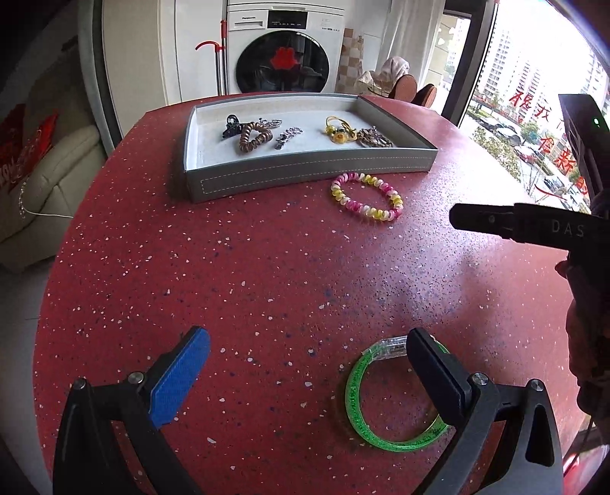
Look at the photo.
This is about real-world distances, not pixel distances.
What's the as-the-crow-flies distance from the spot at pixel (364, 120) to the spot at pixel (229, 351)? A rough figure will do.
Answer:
Approximately 0.39 metres.
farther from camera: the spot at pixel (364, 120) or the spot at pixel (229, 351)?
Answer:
The spot at pixel (364, 120).
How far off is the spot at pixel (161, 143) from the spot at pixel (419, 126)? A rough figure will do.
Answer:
Approximately 0.47 metres.
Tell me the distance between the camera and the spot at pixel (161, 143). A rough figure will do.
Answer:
Approximately 0.27 metres.
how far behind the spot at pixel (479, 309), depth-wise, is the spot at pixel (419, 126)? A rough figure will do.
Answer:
Approximately 0.23 metres.
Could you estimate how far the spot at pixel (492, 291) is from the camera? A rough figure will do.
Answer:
Approximately 0.17 metres.
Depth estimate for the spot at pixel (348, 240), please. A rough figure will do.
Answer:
Approximately 0.19 metres.
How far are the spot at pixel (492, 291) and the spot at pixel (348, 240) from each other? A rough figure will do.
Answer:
Approximately 0.15 metres.
